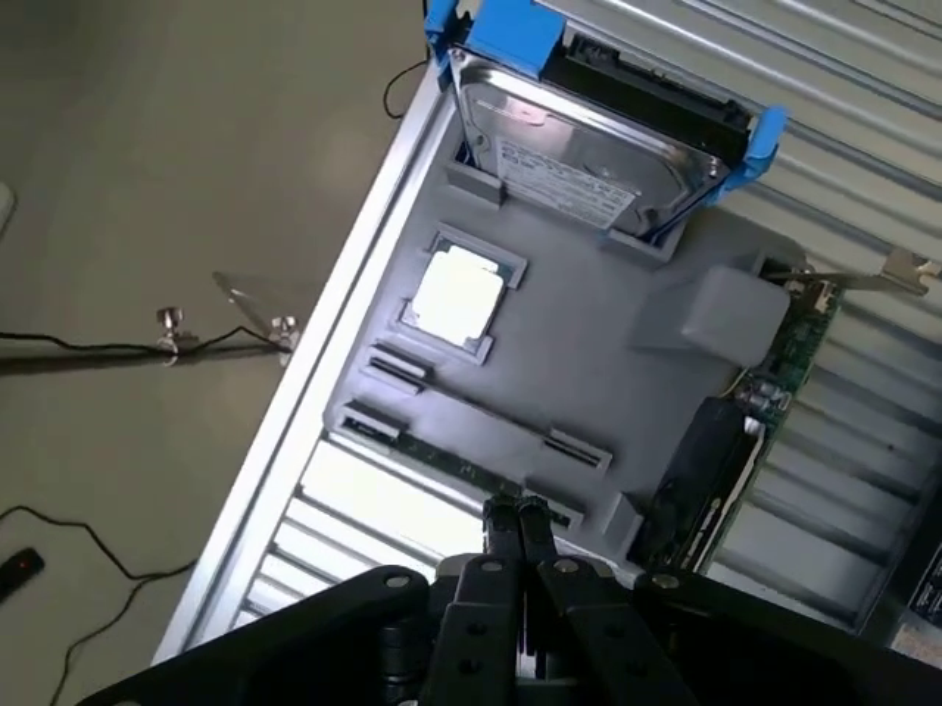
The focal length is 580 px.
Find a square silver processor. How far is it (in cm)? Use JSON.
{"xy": [458, 290], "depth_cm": 31.9}
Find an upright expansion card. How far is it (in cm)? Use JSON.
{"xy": [735, 443], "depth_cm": 25.4}
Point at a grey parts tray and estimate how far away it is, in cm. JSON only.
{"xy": [589, 340], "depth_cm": 32.8}
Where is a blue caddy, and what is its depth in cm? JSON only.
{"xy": [515, 33], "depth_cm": 17.7}
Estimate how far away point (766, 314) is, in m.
0.189
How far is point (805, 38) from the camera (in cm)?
32.6
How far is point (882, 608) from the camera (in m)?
0.315
